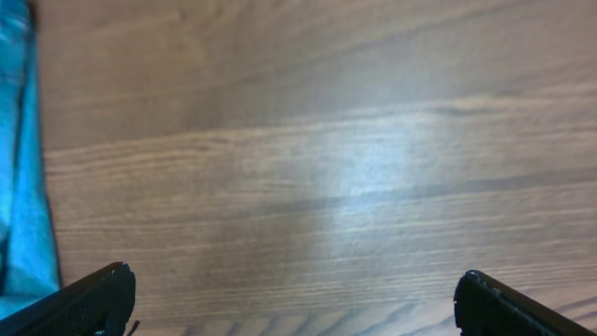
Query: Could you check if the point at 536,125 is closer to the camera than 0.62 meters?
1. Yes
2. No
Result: 1
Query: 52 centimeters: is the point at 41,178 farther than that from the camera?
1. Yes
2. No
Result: 2
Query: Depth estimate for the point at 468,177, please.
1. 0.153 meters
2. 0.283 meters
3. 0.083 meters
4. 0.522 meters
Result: 2
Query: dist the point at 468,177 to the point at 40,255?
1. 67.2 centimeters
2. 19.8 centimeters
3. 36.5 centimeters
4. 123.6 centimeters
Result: 3
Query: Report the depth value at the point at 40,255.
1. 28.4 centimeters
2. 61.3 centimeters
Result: 1
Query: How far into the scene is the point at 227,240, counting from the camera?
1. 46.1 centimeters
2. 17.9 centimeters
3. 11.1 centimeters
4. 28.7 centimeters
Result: 4
